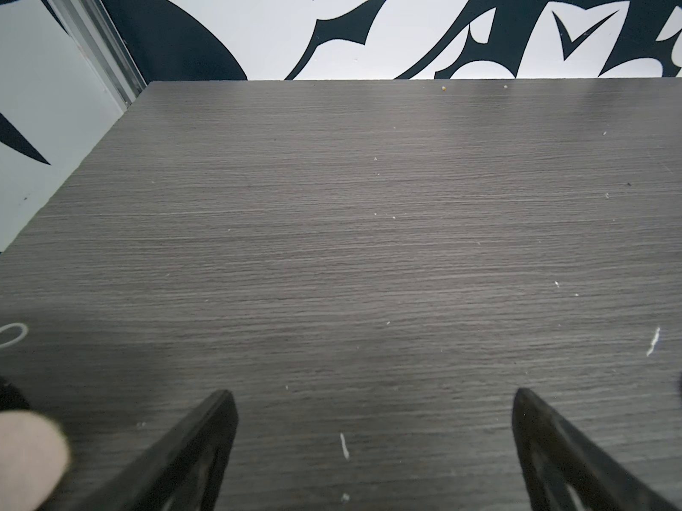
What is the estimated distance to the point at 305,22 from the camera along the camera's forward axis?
358mm

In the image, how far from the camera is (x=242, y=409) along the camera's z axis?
0.156m

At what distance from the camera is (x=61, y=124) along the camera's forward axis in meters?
0.347

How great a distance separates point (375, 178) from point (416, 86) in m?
0.183

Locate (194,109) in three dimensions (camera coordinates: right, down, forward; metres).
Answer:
(-0.168, -0.160, 0.345)

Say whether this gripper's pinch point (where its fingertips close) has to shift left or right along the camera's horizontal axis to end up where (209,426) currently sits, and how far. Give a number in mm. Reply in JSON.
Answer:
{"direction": "left", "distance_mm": 44}

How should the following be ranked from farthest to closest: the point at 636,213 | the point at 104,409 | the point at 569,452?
1. the point at 636,213
2. the point at 104,409
3. the point at 569,452

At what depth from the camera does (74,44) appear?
36.1 cm

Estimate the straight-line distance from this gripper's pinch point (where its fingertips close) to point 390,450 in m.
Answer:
0.061

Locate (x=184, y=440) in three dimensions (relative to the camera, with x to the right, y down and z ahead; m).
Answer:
(-0.038, 0.042, 0.076)

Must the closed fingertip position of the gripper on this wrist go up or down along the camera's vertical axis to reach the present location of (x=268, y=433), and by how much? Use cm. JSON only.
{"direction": "down", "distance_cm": 3.4}

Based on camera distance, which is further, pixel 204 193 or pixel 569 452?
pixel 204 193

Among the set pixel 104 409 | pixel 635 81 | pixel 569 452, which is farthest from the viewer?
pixel 635 81

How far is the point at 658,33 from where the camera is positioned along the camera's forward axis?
1.101 feet

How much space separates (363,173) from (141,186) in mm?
197

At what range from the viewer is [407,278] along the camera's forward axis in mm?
193

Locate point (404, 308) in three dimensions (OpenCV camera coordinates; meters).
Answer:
(0.041, 0.031, 0.181)

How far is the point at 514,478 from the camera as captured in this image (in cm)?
12.8

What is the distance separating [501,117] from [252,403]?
0.349 m

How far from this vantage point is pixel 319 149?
0.944 ft

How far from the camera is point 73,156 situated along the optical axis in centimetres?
35.9

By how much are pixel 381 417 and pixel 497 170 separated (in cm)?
22.2

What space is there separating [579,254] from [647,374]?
0.079 meters

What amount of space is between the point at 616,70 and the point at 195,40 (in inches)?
23.23

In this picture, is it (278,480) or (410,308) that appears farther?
(410,308)

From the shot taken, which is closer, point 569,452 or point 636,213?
point 569,452

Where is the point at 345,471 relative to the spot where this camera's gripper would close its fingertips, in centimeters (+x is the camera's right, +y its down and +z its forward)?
(-0.6, 4.6, 4.1)
